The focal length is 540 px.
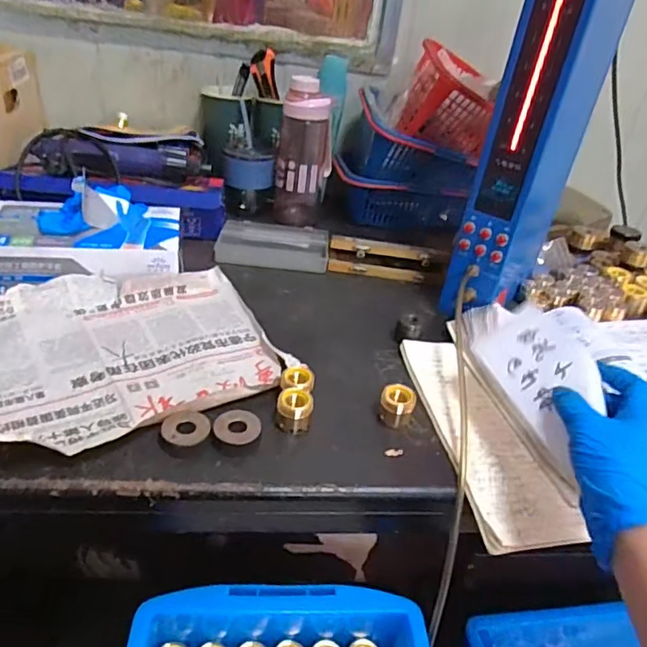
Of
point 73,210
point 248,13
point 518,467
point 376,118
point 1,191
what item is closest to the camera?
point 518,467

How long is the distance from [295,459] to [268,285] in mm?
297

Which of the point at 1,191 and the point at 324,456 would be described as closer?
the point at 324,456

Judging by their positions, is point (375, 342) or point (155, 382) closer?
point (155, 382)

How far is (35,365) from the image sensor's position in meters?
0.51

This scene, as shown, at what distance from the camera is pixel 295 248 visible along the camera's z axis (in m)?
0.76

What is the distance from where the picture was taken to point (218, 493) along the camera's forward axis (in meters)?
0.42

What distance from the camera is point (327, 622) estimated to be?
50.1 cm

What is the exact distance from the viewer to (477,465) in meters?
0.47

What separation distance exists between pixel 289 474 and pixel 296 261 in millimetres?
365

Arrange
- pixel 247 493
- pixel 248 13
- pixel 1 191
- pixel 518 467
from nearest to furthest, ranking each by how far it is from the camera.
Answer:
1. pixel 247 493
2. pixel 518 467
3. pixel 1 191
4. pixel 248 13

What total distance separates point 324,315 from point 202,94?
0.46m

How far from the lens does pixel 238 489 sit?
42.3 centimetres

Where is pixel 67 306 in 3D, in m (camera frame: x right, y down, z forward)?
(-0.282, -0.019, 0.591)

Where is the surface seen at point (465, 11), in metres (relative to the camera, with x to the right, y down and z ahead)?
(0.209, -0.458, 0.787)

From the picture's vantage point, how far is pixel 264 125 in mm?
888

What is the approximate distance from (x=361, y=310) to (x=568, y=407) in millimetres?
324

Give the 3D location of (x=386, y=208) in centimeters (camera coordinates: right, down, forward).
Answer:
(10.2, -18.5, 86.7)

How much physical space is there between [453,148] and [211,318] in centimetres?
44.9

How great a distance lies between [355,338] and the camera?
619mm

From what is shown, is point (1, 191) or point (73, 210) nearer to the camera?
point (73, 210)

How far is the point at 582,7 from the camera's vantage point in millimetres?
477

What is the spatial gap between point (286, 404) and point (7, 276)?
1.179 feet
